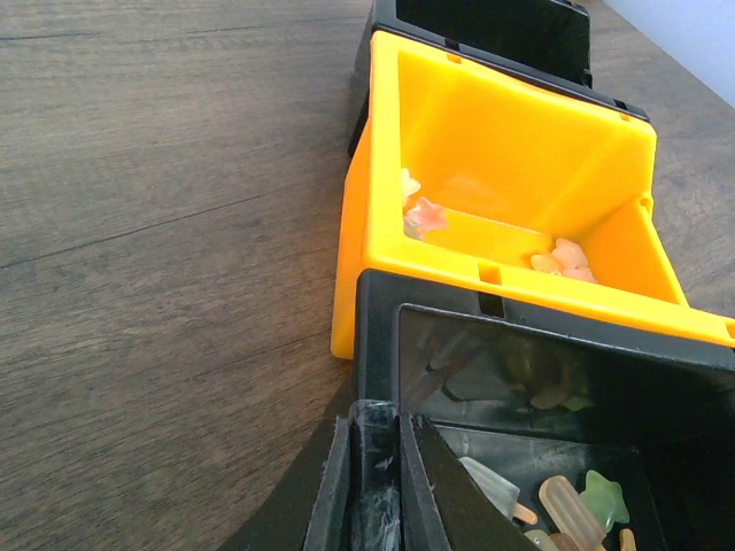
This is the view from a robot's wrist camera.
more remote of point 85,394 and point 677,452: point 677,452
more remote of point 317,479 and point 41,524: point 41,524
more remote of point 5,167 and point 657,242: point 657,242
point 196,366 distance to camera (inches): 6.4
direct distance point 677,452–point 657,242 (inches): 3.9
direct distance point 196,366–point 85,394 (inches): 1.4
